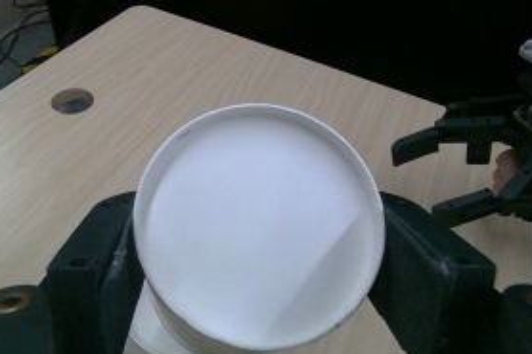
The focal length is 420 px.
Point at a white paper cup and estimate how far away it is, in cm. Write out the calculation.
Position in the image: (257, 224)
Edges: (220, 110), (299, 346)
Size in pixels = √((299 - 220)² + (346 - 110)²) = 249 px
Actual size ≈ 5.0 cm
Distance = focal length × actual size / size in pixels = 420 × 5.0 / 249 = 8.4 cm
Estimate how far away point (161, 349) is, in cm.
17.7
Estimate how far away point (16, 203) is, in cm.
38.7
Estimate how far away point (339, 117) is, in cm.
50.0
